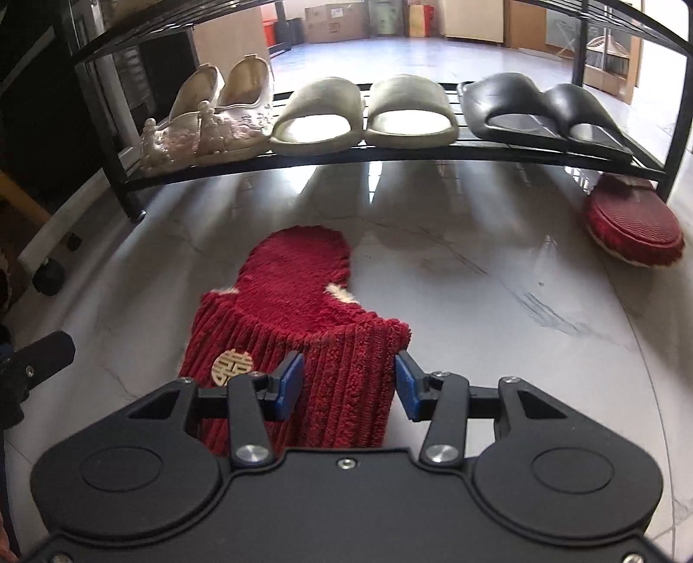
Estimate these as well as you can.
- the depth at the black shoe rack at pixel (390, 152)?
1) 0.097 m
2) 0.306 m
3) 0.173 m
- 2
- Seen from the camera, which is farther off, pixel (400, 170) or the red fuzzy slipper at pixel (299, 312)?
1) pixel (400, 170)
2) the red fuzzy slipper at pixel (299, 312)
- 1
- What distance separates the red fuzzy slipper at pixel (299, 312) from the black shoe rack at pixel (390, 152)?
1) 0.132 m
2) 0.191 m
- 2
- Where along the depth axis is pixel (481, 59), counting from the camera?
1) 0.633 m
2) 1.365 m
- 2
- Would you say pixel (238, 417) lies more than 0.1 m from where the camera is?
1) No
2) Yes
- 1
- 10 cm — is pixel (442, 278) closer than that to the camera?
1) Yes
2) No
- 2
